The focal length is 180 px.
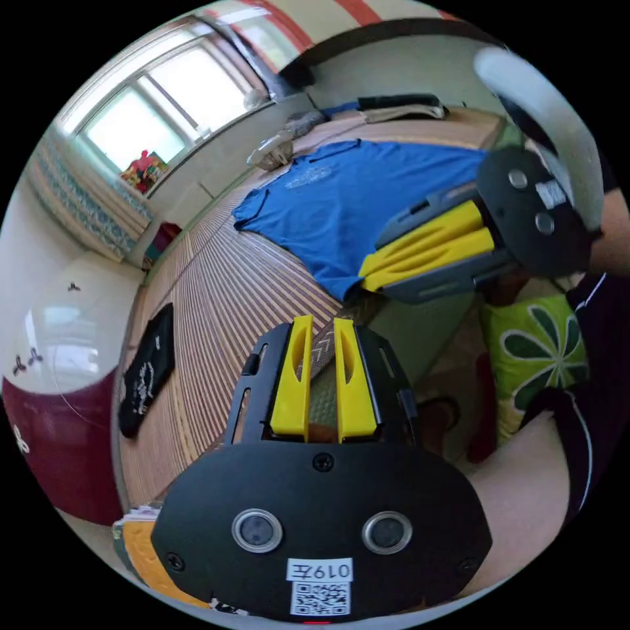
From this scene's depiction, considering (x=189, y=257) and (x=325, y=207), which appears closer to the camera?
(x=325, y=207)

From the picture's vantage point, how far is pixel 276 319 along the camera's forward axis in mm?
392

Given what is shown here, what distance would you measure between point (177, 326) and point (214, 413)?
51.2cm

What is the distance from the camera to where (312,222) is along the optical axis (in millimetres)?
495

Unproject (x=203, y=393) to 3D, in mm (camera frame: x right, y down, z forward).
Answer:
(-304, 193, 412)

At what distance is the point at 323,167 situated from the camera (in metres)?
0.690

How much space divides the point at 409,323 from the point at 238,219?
80.9 cm

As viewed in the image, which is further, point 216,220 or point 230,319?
point 216,220

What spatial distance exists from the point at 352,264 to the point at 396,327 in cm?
15.7

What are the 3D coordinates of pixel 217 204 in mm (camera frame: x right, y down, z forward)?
(-1058, -1226, 1540)

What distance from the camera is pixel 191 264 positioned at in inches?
37.15

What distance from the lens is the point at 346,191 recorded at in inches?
19.94

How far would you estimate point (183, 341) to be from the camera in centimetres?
57.6

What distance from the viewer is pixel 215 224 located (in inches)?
43.06

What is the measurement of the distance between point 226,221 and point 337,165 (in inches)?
29.57

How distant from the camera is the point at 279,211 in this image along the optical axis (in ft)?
1.996

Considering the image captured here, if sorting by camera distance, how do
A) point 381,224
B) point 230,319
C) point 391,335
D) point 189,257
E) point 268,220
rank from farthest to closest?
point 189,257 → point 268,220 → point 230,319 → point 381,224 → point 391,335

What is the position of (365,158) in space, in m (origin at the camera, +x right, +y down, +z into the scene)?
(0.201, -0.680, 0.576)

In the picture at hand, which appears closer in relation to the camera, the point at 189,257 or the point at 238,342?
the point at 238,342

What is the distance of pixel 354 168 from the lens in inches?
22.45

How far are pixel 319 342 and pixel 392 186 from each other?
502mm

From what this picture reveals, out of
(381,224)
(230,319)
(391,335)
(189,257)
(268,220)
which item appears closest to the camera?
(391,335)

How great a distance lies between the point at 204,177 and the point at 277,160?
145.6 cm
